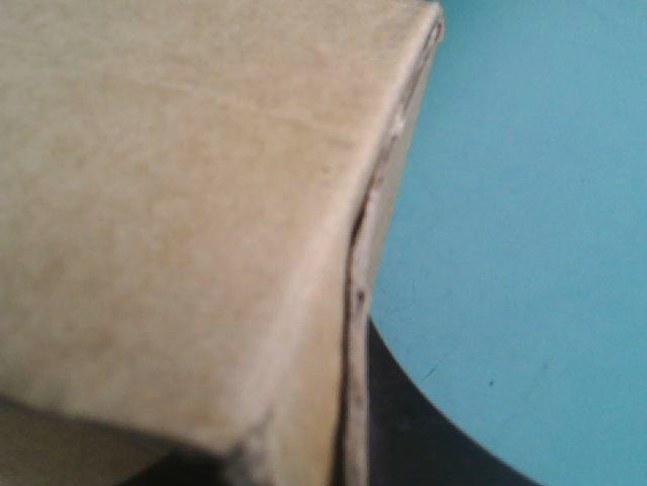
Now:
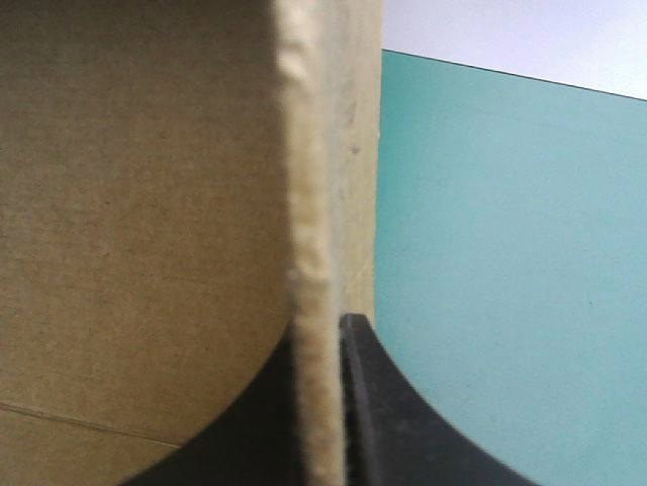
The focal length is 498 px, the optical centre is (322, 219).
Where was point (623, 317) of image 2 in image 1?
[606, 192]
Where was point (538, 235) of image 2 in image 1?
[551, 93]
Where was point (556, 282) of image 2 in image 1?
[553, 142]
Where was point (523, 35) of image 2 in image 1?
out of view
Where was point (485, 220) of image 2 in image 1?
[503, 62]
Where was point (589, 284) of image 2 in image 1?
[585, 153]
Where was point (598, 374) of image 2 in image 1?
[564, 235]
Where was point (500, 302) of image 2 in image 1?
[491, 143]
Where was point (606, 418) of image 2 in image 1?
[557, 275]
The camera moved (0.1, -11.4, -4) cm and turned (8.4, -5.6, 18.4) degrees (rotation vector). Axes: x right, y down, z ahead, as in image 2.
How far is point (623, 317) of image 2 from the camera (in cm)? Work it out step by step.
Same point in image 1: (606, 192)
Lens distortion: small
Corrected for the turn = (606, 192) rotated by (-8.4, 5.6, -18.4) degrees = (657, 163)
Disparity in y = 163 − 317 = -154 px
Pixels from centre = 163 − 219 = -56 px
Depth = (focal length × move down − pixels from centre × move ahead) / disparity = (498 × (-11.4) − (-56) × (-4)) / (-154) = (-5677.2 − 224) / (-154) = -5901.2 / (-154) = 38.3 cm
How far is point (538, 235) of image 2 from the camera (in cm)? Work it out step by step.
Same point in image 1: (551, 93)
Lens distortion: small
Corrected for the turn = (551, 93) rotated by (-8.4, 5.6, -18.4) degrees = (561, 90)
Disparity in y = 90 − 235 = -145 px
Pixels from centre = 90 − 219 = -129 px
Depth = (focal length × move down − pixels from centre × move ahead) / disparity = (498 × (-11.4) − (-129) × (-4)) / (-145) = (-5677.2 − 516) / (-145) = -6193.2 / (-145) = 42.7 cm
